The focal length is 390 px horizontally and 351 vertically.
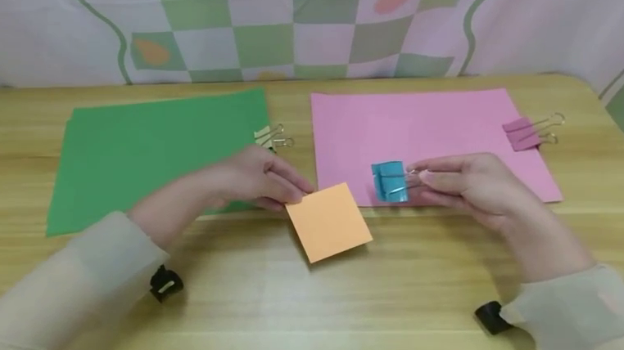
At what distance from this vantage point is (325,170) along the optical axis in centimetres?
52.8

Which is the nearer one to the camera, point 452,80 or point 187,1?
point 187,1

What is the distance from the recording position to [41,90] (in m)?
0.602

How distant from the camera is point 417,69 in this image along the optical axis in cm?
63.4

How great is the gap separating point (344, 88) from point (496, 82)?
23.5 centimetres

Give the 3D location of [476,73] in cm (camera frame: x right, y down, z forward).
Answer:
(26.1, -18.1, 64.1)

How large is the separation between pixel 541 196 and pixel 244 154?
0.376m

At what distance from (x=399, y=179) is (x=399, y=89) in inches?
9.10

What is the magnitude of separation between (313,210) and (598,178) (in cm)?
38.5

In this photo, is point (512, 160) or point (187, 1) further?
point (512, 160)

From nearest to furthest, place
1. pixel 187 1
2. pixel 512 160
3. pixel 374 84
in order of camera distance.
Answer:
pixel 187 1, pixel 512 160, pixel 374 84

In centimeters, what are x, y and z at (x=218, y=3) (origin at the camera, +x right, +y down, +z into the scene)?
(-12.1, -24.8, 48.5)

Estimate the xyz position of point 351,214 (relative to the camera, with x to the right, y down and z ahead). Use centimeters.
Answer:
(4.3, 4.9, 44.4)

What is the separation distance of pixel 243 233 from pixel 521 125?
413mm

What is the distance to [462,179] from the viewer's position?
42.6cm

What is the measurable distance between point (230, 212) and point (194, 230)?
51 millimetres

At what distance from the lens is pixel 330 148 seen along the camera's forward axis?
54.8cm

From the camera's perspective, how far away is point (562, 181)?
0.544 metres

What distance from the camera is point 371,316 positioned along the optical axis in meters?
0.429

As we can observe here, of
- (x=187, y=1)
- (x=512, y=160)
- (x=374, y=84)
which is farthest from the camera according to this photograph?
(x=374, y=84)

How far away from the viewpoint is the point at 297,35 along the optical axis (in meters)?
0.549

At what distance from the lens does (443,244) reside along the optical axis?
18.90 inches
